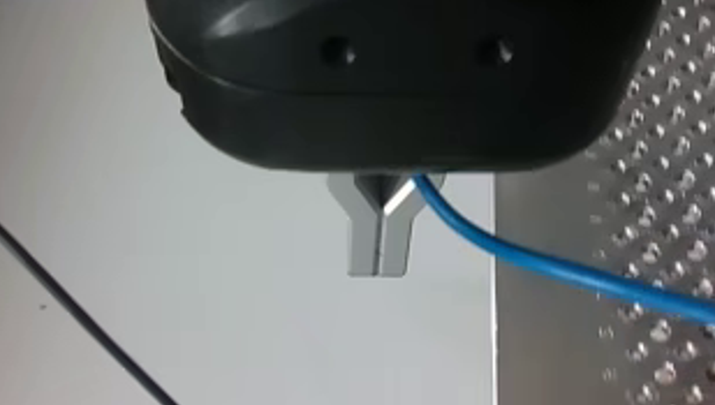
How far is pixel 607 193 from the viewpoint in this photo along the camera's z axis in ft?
1.205

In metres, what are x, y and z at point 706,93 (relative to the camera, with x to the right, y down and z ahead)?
(0.183, -0.057, 0.381)

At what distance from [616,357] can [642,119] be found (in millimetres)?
133

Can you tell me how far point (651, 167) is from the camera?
1.209 ft

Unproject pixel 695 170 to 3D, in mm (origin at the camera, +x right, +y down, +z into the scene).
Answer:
(169, -16, 361)

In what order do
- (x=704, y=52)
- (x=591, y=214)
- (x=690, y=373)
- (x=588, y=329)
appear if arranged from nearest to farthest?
(x=690, y=373) < (x=588, y=329) < (x=591, y=214) < (x=704, y=52)

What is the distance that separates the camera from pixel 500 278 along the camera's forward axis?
361 millimetres

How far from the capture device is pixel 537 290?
0.352 meters

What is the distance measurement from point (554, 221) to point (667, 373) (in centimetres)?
9.1

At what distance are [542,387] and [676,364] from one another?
0.058 metres

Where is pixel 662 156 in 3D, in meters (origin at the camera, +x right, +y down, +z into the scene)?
(0.156, -0.024, 0.370)

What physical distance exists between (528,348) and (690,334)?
7.0 centimetres

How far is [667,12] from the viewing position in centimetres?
41.5

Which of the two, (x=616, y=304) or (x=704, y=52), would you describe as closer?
(x=616, y=304)

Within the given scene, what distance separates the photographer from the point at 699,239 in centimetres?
34.3

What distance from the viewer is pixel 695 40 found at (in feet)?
1.311

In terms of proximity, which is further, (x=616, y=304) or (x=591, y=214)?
(x=591, y=214)

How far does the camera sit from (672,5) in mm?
417

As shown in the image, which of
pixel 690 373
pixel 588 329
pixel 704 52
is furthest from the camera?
pixel 704 52

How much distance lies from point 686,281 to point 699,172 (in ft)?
0.197

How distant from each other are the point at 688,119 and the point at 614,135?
0.037 meters

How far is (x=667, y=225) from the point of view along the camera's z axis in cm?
35.0

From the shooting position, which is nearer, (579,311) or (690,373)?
(690,373)
